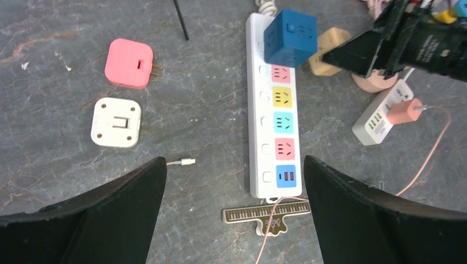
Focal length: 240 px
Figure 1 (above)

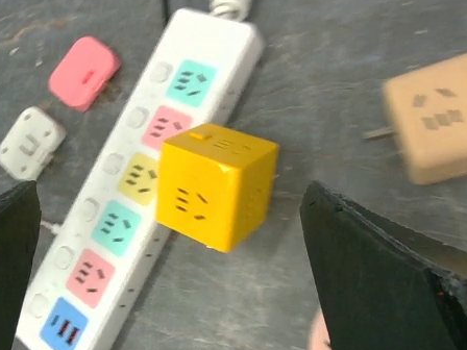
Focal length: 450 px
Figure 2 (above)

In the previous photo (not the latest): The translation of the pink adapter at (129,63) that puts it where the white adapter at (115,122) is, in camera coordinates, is 1.1 cm to the left, 8.3 cm down and 1.7 cm back.
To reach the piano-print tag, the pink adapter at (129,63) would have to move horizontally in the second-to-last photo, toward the right.
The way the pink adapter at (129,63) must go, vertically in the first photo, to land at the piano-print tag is down.
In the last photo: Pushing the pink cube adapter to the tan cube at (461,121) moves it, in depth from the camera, closer
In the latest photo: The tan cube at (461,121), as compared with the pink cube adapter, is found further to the right in the image.
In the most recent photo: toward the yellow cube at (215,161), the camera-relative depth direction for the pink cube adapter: closer
